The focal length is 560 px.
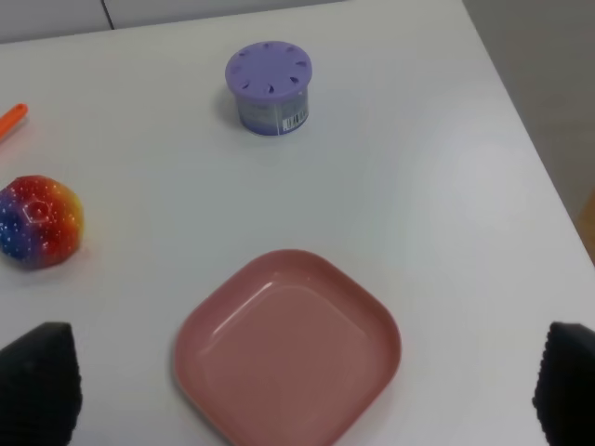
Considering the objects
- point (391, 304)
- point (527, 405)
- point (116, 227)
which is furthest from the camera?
point (116, 227)

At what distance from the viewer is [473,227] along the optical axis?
44.3cm

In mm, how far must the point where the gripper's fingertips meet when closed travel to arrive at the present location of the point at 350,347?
273

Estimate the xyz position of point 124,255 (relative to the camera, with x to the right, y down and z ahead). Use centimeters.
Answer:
(-13.7, 2.3, 44.8)

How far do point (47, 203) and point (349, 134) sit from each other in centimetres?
26.0

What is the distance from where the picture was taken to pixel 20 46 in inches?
24.73

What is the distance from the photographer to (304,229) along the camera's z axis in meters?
0.45

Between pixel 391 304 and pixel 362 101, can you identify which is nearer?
pixel 391 304

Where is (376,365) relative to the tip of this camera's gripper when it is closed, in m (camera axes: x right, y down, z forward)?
(0.050, 0.063, 0.258)

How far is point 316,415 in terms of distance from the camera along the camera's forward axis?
35.9cm

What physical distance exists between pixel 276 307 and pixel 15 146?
31.0 cm

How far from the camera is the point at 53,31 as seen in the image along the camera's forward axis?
629 mm

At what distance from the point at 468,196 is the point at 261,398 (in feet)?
0.76

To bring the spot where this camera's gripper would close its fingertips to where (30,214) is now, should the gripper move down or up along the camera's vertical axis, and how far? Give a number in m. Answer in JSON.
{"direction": "up", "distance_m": 0.039}

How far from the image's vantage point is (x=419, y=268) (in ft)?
1.39

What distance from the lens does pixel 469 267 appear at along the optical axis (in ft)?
1.38

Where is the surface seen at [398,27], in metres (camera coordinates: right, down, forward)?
(0.110, -0.213, 0.605)

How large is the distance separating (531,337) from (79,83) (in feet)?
1.59

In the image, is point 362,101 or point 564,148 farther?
point 564,148

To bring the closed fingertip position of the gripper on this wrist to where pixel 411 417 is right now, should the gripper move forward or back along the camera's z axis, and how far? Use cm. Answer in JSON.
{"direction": "forward", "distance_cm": 23.8}

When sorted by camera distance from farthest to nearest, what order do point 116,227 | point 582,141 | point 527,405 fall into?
point 582,141 > point 116,227 > point 527,405

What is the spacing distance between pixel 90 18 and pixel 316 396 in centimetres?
48.7

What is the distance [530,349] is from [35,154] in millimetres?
449

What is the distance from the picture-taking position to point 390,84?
0.55m

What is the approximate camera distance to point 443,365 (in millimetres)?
377

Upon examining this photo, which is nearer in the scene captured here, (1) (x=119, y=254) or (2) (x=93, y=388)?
(2) (x=93, y=388)

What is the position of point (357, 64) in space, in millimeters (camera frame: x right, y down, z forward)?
(63, -165, 572)
